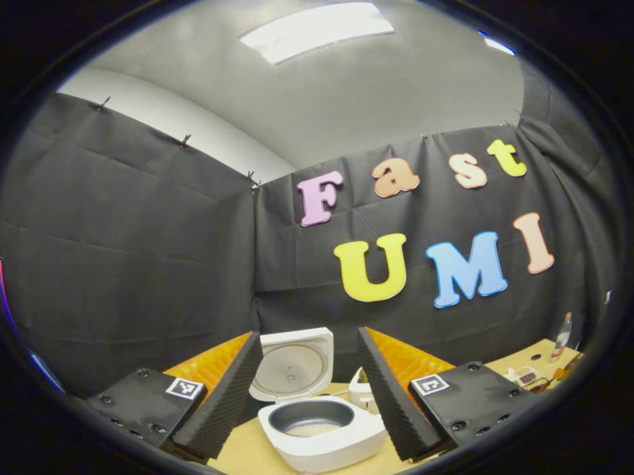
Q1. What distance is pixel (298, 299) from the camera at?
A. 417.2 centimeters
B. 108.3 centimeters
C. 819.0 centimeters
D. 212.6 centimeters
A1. B.

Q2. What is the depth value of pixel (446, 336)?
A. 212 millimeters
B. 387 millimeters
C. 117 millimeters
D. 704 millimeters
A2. D.

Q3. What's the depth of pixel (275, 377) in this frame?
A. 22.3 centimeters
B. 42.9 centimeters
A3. B.

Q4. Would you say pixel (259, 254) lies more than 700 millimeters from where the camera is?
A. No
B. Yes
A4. B.

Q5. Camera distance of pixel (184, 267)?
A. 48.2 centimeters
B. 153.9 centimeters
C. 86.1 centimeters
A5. C.

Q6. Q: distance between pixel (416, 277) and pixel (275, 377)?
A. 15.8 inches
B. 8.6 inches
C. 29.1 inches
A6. C.

